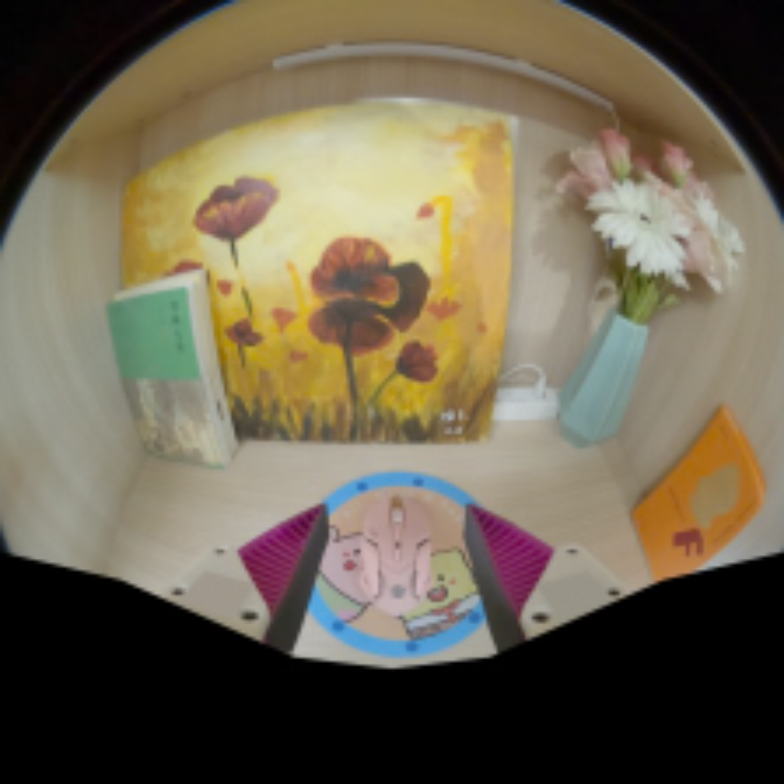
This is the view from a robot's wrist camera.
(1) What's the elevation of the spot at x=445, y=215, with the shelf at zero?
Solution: Its height is 0.268 m.
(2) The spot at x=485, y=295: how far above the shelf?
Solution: Its height is 0.191 m.
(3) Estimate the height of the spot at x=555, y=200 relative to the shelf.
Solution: Its height is 0.304 m.
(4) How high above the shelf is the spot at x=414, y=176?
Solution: It's 0.308 m up.
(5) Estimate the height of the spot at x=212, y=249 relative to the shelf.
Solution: Its height is 0.251 m.
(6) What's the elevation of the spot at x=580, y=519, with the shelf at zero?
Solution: It's 0.000 m up.
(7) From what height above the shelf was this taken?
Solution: The camera is at 0.307 m.
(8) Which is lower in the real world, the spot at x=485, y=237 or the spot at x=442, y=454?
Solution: The spot at x=442, y=454 is lower.
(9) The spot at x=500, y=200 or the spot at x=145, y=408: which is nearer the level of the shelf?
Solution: The spot at x=145, y=408 is lower.
